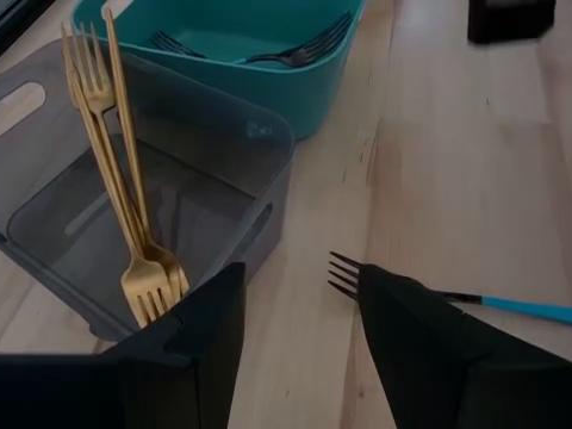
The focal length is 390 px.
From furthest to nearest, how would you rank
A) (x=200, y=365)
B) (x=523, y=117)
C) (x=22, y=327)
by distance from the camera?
1. (x=523, y=117)
2. (x=22, y=327)
3. (x=200, y=365)

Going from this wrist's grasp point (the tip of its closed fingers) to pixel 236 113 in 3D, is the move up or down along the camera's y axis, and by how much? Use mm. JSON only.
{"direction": "up", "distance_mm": 80}

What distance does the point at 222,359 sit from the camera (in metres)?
0.075

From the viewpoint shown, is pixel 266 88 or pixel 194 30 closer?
pixel 266 88

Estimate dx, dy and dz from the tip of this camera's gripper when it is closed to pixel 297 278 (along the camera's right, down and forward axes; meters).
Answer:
(0.000, 0.019, 0.128)

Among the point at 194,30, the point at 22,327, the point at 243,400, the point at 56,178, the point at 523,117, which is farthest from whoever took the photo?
the point at 194,30

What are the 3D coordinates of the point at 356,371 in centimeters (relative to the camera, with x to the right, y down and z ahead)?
(3.8, 8.4, 20.7)

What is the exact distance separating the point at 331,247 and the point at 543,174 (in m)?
0.166

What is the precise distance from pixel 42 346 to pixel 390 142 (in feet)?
0.888

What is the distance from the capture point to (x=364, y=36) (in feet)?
1.247

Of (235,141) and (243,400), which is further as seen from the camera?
(235,141)

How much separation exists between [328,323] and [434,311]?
151 millimetres

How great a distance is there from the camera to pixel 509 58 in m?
0.355

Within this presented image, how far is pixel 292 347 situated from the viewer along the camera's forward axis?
21.4 cm

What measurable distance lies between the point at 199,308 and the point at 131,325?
0.170 metres

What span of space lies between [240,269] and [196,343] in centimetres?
3.8

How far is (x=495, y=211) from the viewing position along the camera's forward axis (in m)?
0.263

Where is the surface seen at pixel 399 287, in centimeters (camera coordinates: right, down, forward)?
(2.6, 1.7, 8.8)

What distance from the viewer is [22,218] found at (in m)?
0.263

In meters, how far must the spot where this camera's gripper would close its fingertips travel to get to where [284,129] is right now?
0.122

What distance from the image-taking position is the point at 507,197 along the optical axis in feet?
0.884

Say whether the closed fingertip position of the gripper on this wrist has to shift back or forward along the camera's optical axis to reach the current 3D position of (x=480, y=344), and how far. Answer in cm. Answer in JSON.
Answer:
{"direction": "back", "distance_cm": 4.6}

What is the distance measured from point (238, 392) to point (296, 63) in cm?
27.5

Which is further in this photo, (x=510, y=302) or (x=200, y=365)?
(x=510, y=302)

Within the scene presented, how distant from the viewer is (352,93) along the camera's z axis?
1.091 ft

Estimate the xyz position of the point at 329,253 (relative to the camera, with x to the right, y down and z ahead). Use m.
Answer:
(0.027, 0.025, 0.247)

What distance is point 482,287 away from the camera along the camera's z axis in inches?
9.17
